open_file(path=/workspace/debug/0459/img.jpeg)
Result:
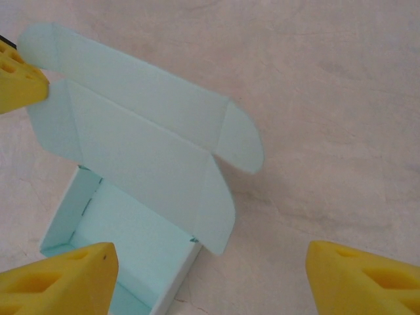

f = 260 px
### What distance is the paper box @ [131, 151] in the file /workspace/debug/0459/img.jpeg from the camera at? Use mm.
Close to 208 millimetres.

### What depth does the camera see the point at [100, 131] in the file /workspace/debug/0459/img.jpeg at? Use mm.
218 millimetres or so.

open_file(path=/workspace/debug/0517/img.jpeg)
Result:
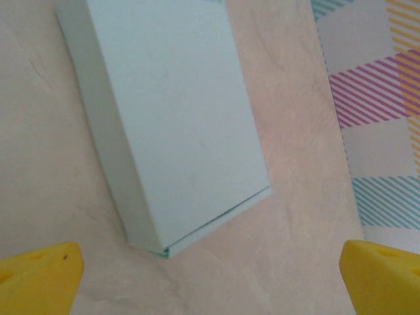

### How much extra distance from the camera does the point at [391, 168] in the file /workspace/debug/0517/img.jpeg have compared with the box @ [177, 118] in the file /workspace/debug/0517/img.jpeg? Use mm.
My estimate is 242 millimetres.

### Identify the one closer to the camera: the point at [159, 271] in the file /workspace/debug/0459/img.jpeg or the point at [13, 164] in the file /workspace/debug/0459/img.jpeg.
the point at [159, 271] in the file /workspace/debug/0459/img.jpeg

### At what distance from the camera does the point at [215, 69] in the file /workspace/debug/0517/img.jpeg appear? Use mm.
169 millimetres or so.

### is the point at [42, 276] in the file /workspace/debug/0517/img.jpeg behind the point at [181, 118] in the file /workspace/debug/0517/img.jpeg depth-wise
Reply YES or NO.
NO.

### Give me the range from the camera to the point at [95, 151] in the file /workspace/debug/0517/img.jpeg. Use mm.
Roughly 158 millimetres from the viewpoint.

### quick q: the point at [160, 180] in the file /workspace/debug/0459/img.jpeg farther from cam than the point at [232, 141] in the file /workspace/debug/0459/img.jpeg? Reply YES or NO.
YES.

